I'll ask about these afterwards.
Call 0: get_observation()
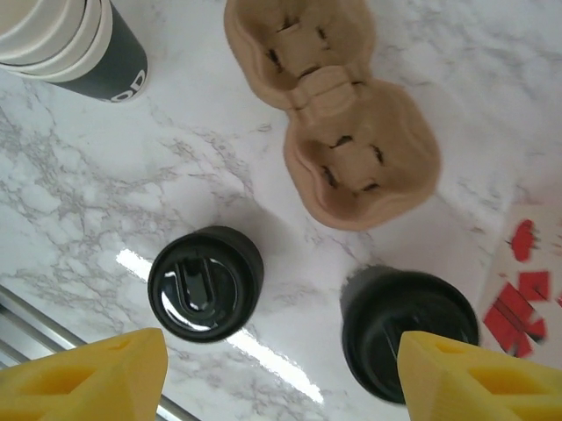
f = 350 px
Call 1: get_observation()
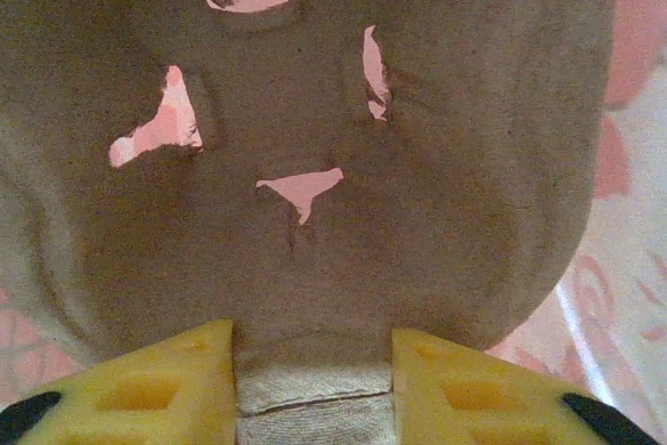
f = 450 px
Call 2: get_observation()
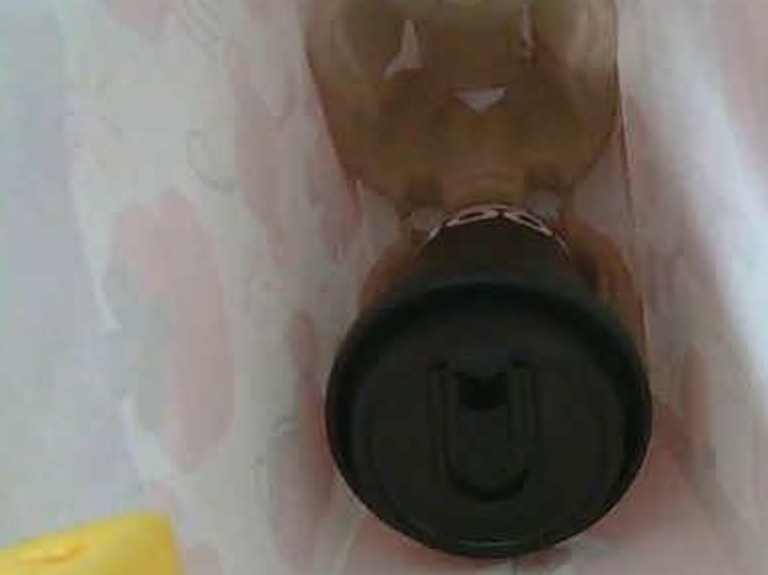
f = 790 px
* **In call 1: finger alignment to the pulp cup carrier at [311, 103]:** Left by 1 mm; up by 36 mm.
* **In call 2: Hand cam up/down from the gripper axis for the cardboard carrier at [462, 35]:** Up.
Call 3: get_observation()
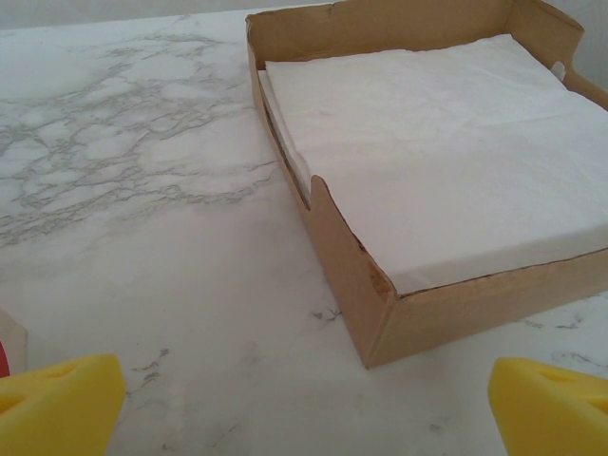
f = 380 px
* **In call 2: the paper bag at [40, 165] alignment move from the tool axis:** Left by 66 mm; up by 36 mm.
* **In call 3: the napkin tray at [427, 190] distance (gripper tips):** 121 mm.
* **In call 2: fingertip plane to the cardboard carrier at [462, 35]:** 251 mm.
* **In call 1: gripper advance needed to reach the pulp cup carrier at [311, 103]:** 56 mm.
